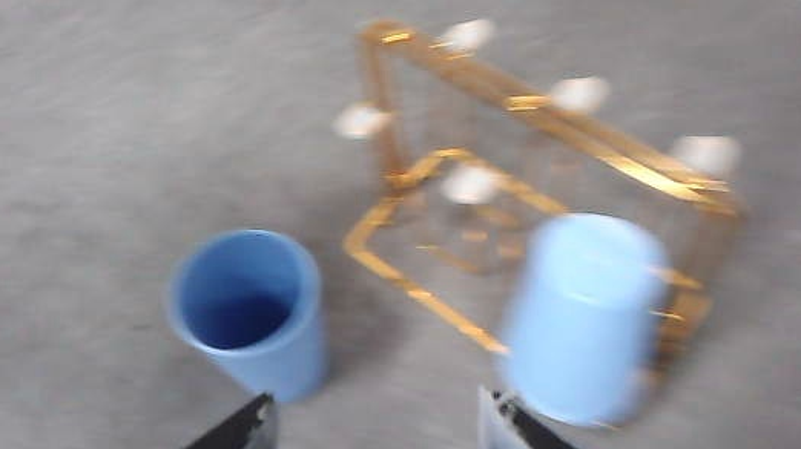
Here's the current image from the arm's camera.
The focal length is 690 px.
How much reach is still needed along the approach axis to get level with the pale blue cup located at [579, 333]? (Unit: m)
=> 0.20 m
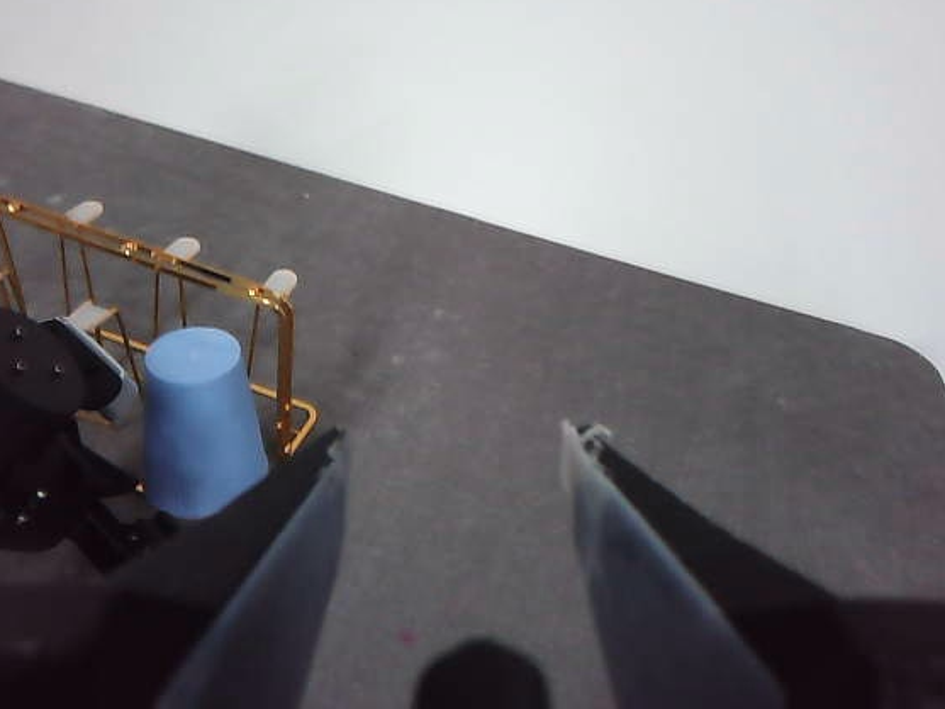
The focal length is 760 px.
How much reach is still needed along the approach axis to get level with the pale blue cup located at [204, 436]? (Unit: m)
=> 0.31 m
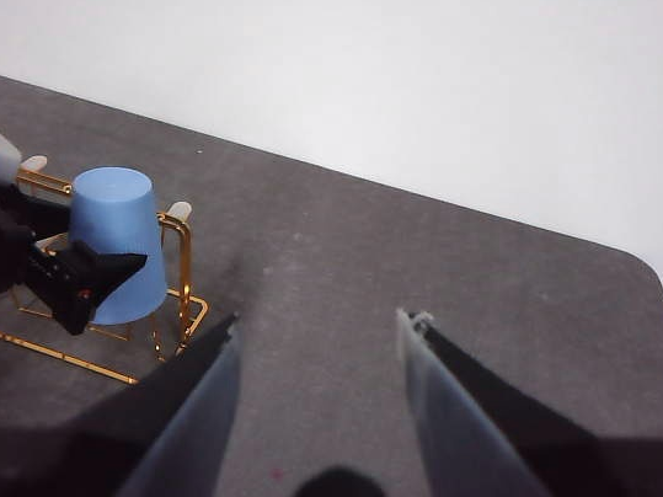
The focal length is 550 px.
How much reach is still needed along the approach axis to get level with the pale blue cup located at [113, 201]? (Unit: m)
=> 0.26 m
